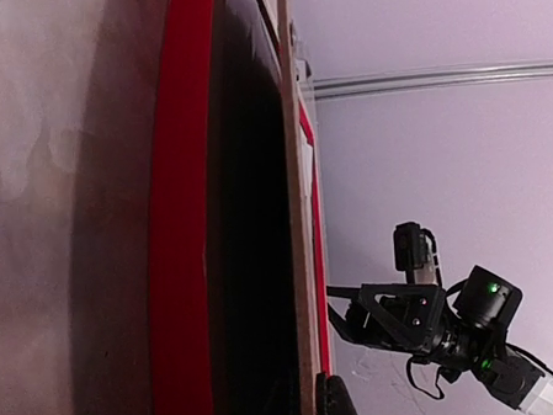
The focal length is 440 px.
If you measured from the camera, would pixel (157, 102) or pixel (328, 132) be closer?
pixel (157, 102)
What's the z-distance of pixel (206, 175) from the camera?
135 millimeters
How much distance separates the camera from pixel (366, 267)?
776 millimeters
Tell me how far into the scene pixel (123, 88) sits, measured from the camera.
124 millimeters
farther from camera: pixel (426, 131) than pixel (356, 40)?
yes
